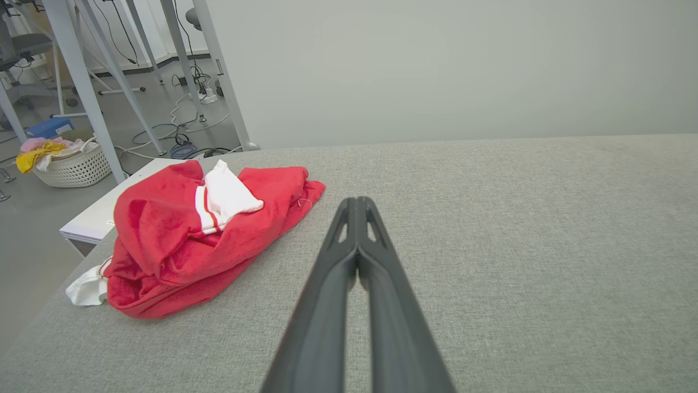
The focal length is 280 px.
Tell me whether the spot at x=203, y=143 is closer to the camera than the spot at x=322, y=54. nope
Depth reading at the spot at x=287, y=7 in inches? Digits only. 20.8
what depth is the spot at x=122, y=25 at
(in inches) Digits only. 83.9
